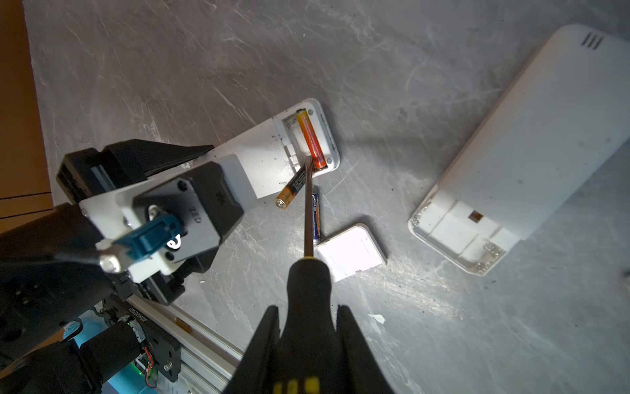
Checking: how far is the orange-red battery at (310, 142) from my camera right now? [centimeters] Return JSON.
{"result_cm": 17.0}

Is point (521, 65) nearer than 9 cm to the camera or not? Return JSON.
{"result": false}

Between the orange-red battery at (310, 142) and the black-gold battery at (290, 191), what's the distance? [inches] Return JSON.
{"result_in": 1.6}

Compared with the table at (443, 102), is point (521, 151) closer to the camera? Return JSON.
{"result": true}

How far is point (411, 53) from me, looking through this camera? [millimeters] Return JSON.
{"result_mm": 148}

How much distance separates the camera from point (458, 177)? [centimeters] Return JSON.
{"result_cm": 13.5}

